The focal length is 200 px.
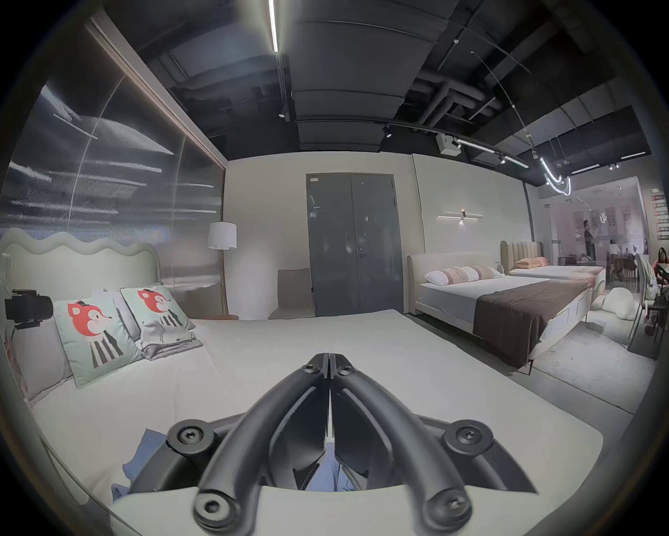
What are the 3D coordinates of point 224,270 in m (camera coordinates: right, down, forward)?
(-1.726, 0.021, 2.808)

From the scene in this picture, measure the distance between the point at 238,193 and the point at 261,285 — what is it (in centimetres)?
153.4

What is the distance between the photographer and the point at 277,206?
287.4cm

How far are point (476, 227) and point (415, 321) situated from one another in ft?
7.403

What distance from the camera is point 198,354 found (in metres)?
0.719

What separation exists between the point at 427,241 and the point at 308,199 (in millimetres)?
2047

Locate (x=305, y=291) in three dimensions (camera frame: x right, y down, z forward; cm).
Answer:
(-32.3, 23.9, 214.0)

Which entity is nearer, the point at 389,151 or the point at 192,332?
the point at 192,332

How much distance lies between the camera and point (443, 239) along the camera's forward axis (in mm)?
3086

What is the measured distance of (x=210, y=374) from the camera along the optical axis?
566 mm

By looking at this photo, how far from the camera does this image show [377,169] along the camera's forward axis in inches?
117.86

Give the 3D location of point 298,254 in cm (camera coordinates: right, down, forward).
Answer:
(-54.4, -21.9, 291.3)

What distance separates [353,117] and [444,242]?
8.057 feet

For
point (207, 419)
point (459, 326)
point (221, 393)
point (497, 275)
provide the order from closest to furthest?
point (207, 419)
point (221, 393)
point (459, 326)
point (497, 275)

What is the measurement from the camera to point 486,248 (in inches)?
124.68

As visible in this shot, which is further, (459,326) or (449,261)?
(449,261)

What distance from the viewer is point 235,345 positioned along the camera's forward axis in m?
0.866

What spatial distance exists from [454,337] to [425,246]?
167.7 cm

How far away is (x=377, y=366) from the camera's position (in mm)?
643

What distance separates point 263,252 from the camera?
2.854 meters

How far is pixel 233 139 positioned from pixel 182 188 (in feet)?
5.881

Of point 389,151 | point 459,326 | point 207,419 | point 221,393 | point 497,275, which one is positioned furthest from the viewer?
point 389,151

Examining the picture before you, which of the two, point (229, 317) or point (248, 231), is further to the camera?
point (248, 231)
